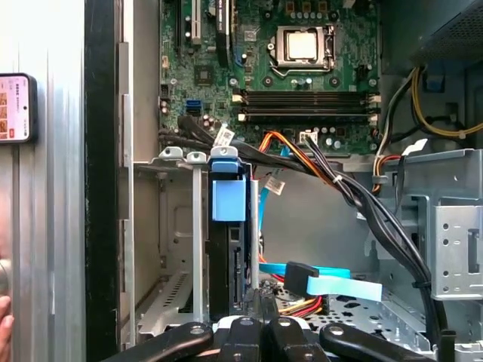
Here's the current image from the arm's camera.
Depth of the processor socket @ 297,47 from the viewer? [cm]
I'd say 32.6 cm.
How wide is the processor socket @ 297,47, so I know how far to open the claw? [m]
0.044 m
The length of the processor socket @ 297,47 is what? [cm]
I'd guess 7.4 cm.
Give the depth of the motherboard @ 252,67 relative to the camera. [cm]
Roughly 33.0 cm from the viewpoint.
